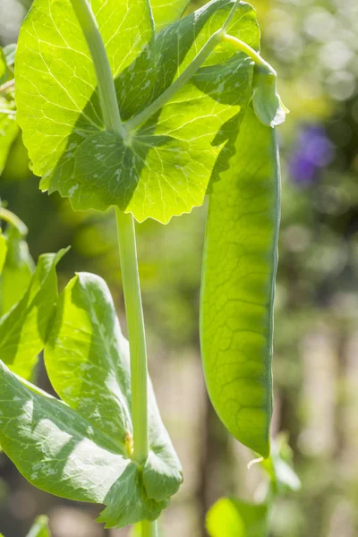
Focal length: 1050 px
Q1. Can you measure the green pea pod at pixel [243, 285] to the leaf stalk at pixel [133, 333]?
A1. The distance is about 1 inch.

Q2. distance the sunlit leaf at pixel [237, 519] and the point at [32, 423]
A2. They're about 4 inches apart.

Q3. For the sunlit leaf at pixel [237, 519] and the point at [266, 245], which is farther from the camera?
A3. It's the sunlit leaf at pixel [237, 519].

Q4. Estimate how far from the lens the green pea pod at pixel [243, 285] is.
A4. It's about 10 inches away.

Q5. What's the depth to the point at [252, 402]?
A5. Estimated at 10 inches.

